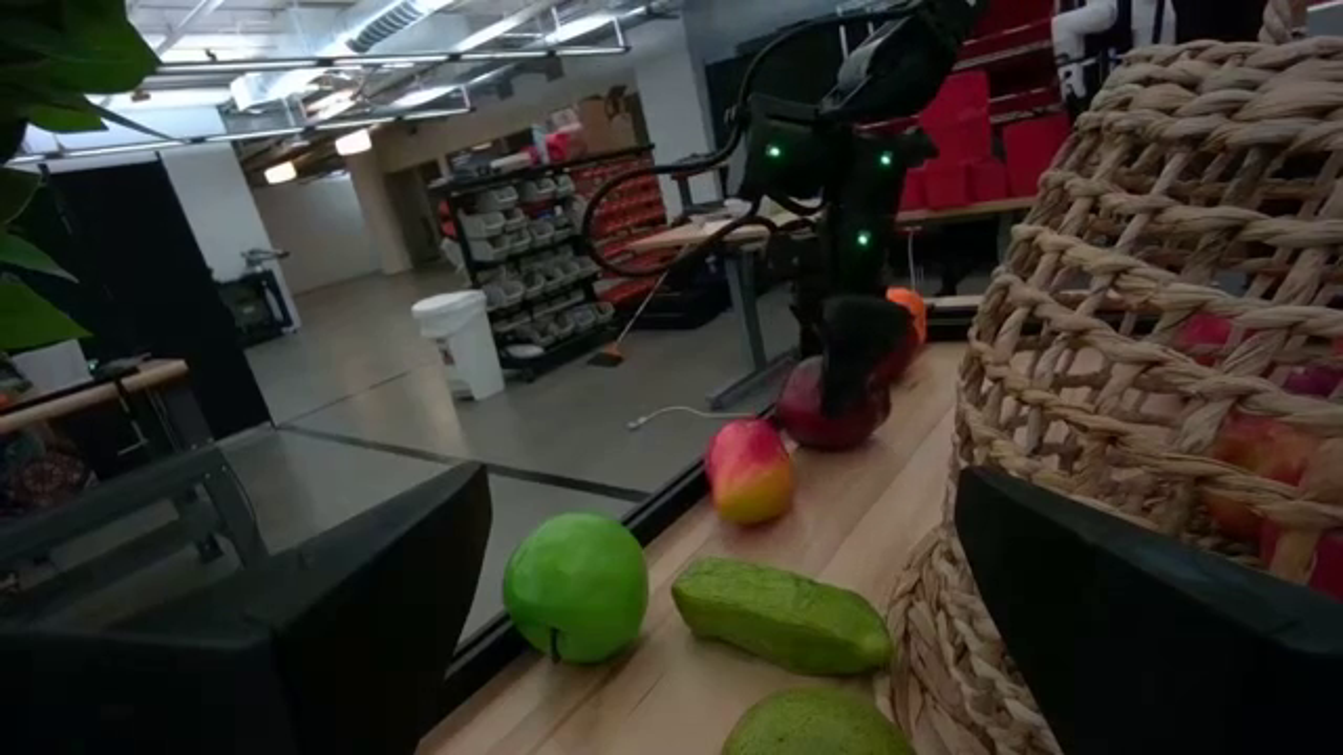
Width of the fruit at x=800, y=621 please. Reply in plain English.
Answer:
Looks like 4.5 centimeters.
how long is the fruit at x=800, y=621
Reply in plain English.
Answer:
I'd put the fruit at x=800, y=621 at 12.0 centimeters.
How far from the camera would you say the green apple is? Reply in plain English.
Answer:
37.1 centimeters or so.
